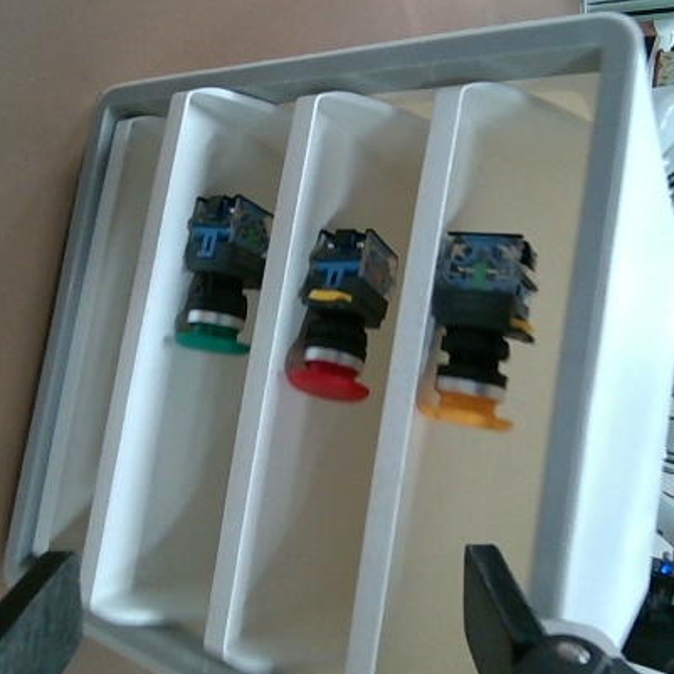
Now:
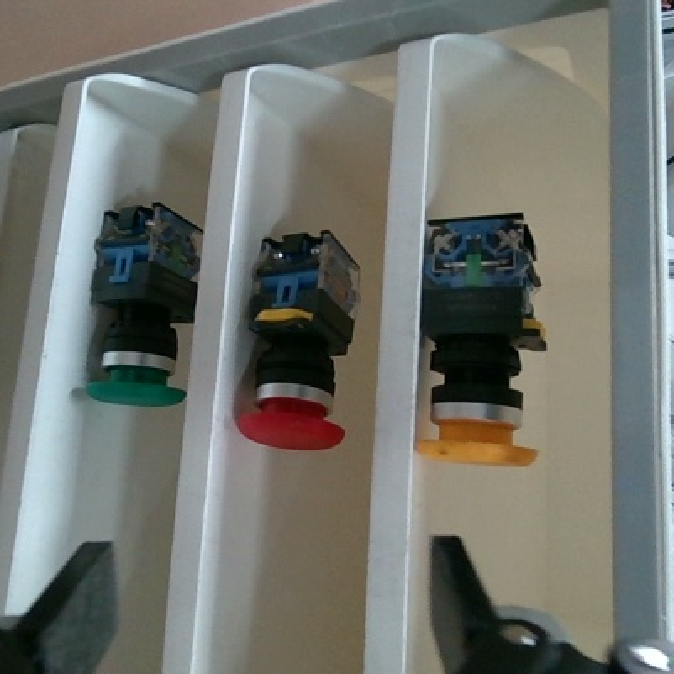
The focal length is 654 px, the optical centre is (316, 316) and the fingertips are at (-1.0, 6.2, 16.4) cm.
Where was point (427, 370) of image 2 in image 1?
[437, 349]
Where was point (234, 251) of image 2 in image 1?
[294, 242]
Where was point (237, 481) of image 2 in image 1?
[284, 419]
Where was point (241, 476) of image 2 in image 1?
[287, 416]
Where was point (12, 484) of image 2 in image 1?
[118, 406]
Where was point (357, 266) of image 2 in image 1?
[395, 256]
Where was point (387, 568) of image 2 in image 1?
[384, 494]
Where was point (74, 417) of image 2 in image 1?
[165, 358]
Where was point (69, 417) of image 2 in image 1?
[161, 358]
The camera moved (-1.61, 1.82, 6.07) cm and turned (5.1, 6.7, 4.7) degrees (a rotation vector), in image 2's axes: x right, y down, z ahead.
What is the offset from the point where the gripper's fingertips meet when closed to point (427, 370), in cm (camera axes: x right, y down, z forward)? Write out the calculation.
In image 1: (437, 349)
Lens distortion: small
Corrected for the turn = (437, 349) rotated by (-5.1, -6.7, -4.7) degrees = (365, 400)
Parallax in x = 365 - 427 = -62 px
Pixels from centre = 365 - 316 = 49 px
Depth = (focal length * move right - pixels from centre * move ahead) / parallax = (654 * (-1.61) - 49 * 6.07) / (-62) = (-1052.94 - 297.43) / (-62) = -1350.37 / (-62) = 21.8 cm
Right of the camera = (x - centre x) * depth / focal length = (427 - 316) * 21.8 / 654 = 3.7 cm
Down from the camera = (y - centre y) * depth / focal length = (370 - 316) * 21.8 / 654 = 1.8 cm
From the fingertips = (right, down, depth) - fingertips = (3.7, 1.8, 21.8) - (-1.0, 6.2, 16.4) = (4.7, -4.4, 5.4) cm
If I closed now, would that point be between the fingertips? no
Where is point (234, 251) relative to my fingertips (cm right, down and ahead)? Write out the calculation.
In image 1: (294, 242)
Lens distortion: small
Corrected for the turn = (294, 242) rotated by (-5.1, -6.7, -4.7) degrees = (214, 305)
Parallax in y = 305 - 251 = 54 px
Pixels from centre = 305 - 316 = -11 px
Depth = (focal length * move down - pixels from centre * move ahead) / parallax = (654 * 1.82 - (-11) * 6.07) / 54 = (1190.28 - (-66.77)) / 54 = 1257.05 / 54 = 23.3 cm
Right of the camera = (x - centre x) * depth / focal length = (234 - 316) * 23.3 / 654 = -2.9 cm
Down from the camera = (y - centre y) * depth / focal length = (251 - 316) * 23.3 / 654 = -2.3 cm
From the fingertips = (right, down, depth) - fingertips = (-2.9, -2.3, 23.3) - (-1.0, 6.2, 16.4) = (-1.9, -8.5, 6.9) cm
If I closed now, would that point be between the fingertips? no
